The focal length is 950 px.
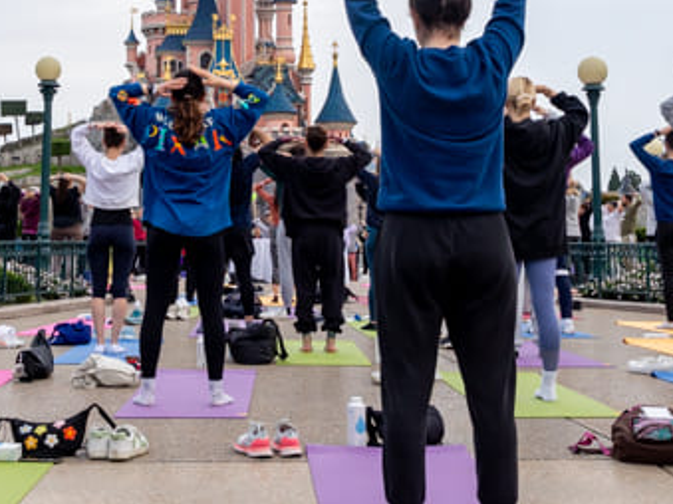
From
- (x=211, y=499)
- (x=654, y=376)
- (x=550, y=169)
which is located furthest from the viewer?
(x=654, y=376)

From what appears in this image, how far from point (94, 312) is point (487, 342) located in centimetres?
559

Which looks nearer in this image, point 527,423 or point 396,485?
point 396,485

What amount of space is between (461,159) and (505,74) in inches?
14.6

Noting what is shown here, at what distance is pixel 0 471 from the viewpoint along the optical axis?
456 centimetres

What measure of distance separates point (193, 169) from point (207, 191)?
168 mm

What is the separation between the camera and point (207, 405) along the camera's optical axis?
6.33m

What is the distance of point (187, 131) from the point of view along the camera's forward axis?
19.7ft

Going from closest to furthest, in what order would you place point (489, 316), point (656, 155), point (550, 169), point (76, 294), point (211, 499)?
point (489, 316) < point (211, 499) < point (550, 169) < point (656, 155) < point (76, 294)

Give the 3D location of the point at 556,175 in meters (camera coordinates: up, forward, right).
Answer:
(0.54, 6.75, 1.45)

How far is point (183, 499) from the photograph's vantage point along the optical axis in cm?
421

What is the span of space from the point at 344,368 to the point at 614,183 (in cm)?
7067

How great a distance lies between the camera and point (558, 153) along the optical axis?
6.45 meters

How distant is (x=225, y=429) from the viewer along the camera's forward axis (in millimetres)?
5670

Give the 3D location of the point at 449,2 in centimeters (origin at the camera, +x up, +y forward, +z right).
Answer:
(94, 361, 42)

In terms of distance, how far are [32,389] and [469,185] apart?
174 inches

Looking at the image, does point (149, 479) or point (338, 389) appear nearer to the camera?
point (149, 479)

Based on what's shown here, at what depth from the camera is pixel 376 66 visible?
3.59 m

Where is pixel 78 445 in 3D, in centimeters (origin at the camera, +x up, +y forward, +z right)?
(-100, 492, -135)

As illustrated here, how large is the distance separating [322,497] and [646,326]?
357 inches

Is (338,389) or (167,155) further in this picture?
(338,389)

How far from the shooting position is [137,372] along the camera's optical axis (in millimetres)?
7503

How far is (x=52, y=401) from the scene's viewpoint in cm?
636
